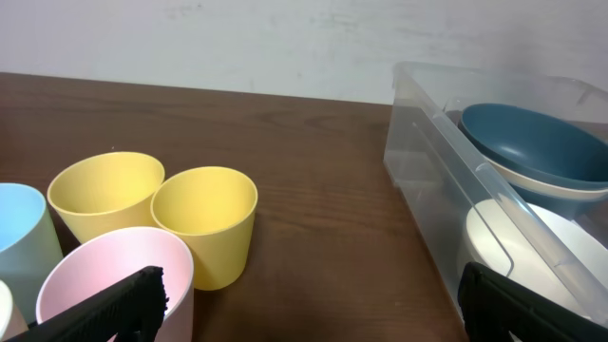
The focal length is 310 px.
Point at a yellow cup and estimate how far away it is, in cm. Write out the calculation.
Location: (205, 199)
Opposite edges: (186, 171), (243, 267)
Size in the image = √((243 − 186)² + (267 − 171)²) = 112 px
True size ≈ 9.5 cm
Distance = focal length × true size / size in the image = 310 × 9.5 / 112 = 26.3 cm
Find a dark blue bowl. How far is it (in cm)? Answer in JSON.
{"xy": [533, 142], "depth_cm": 40.3}
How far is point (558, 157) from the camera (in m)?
0.385
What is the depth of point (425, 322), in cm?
26.1
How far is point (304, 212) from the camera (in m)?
0.353
